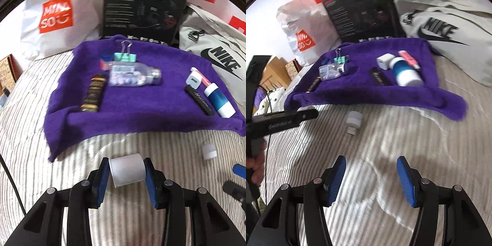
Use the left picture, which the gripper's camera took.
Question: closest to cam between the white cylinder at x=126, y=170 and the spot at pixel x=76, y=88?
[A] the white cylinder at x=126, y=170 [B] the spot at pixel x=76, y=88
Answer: A

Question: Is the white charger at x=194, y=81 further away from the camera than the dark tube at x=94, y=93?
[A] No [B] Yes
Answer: B

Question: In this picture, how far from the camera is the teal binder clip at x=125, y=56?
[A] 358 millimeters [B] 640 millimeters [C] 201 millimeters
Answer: C

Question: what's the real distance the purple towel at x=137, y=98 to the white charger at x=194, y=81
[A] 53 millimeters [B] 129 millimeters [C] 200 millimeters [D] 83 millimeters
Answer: B

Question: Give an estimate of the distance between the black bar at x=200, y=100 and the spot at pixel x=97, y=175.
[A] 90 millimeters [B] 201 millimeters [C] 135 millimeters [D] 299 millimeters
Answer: B

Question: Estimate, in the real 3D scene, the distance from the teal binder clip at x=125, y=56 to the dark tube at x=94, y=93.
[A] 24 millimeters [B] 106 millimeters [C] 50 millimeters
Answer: B

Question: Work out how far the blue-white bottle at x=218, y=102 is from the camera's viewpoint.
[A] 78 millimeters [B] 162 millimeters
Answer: B

